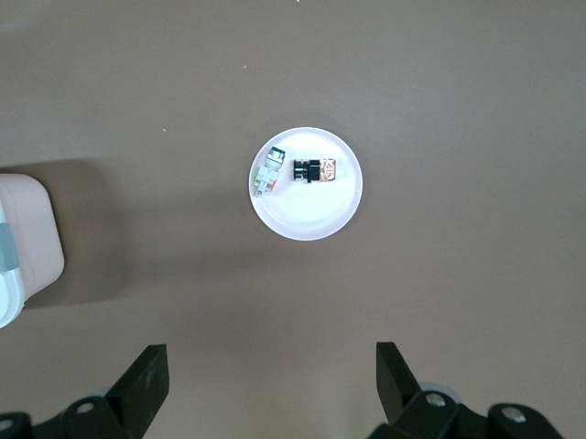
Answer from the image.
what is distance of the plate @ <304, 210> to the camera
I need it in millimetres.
602 mm
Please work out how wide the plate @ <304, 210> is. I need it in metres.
0.186 m
